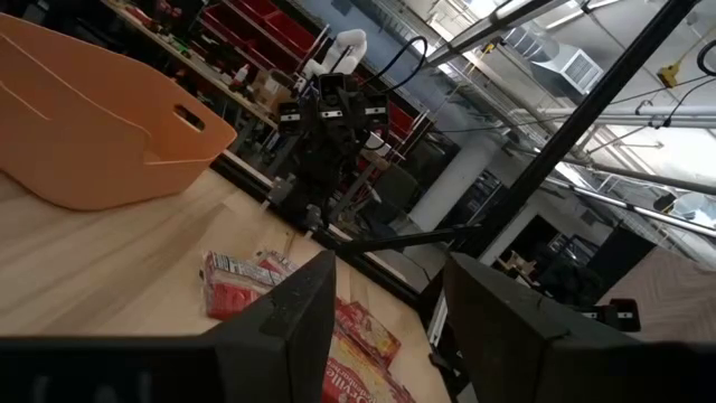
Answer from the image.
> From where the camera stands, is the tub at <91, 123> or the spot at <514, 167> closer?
The tub at <91, 123>.
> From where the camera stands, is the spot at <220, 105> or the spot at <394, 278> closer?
The spot at <394, 278>.
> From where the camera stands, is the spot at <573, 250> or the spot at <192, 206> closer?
The spot at <192, 206>.
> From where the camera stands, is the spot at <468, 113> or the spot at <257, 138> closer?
The spot at <257, 138>.
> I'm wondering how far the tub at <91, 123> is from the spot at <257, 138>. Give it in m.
3.33 meters.
